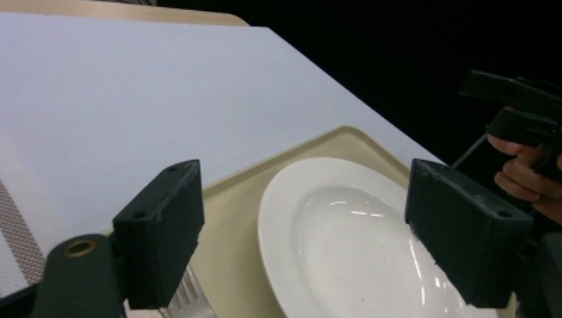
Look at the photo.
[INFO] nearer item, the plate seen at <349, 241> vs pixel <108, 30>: The plate seen at <349, 241>
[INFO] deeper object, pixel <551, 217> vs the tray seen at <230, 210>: Pixel <551, 217>
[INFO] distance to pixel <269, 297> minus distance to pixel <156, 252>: 150 mm
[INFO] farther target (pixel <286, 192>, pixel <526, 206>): Pixel <526, 206>
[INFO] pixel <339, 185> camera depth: 299 mm
